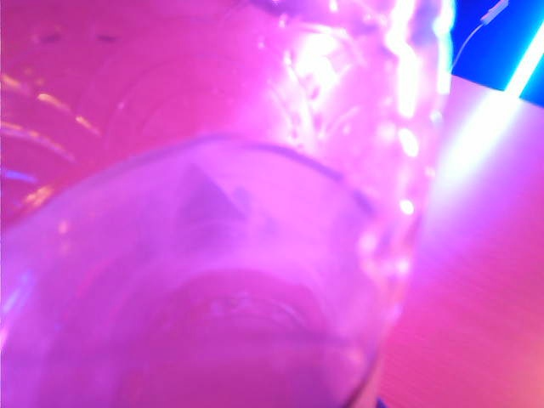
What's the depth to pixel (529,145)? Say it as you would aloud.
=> four hundred sixty-five millimetres
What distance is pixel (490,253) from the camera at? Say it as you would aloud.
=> two hundred ninety millimetres
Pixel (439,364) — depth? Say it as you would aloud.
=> two hundred seven millimetres
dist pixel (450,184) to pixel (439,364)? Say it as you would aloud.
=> one hundred ninety-three millimetres
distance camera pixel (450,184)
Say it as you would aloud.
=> three hundred fifty-three millimetres
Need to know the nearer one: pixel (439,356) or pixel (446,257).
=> pixel (439,356)
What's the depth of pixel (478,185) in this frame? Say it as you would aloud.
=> three hundred sixty-three millimetres
